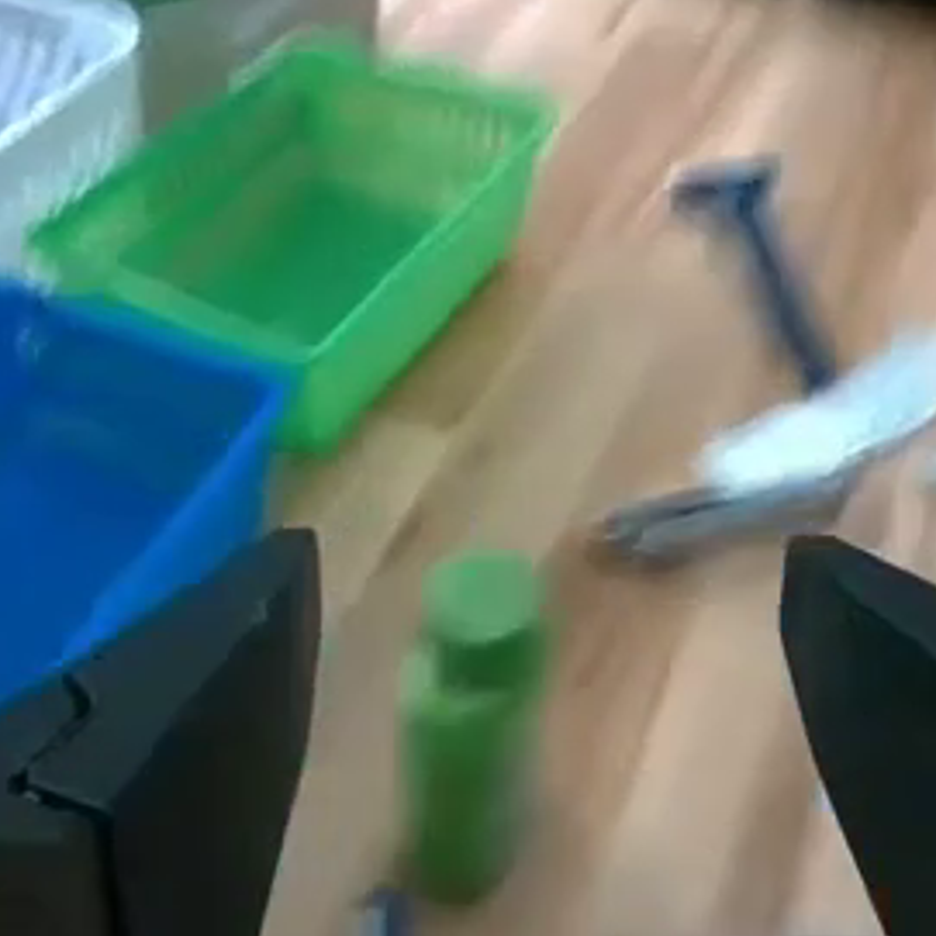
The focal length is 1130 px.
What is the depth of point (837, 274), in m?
0.419
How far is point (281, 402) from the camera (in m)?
0.289
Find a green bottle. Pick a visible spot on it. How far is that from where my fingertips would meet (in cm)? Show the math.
Where the fingertips would meet: at (561, 605), depth ≈ 11.0 cm
Green bottle: at (474, 661), depth ≈ 19.4 cm
Forward = object depth - fingertip depth = 19.4 - 11.0 = 8.4 cm
Right of the fingertips ≈ -0.7 cm
Down from the fingertips ≈ 2.5 cm
Distance = √(forward² + right² + down²) = √(8.4² + (-0.7)² + 2.5²) = 8.8 cm
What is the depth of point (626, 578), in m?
0.319
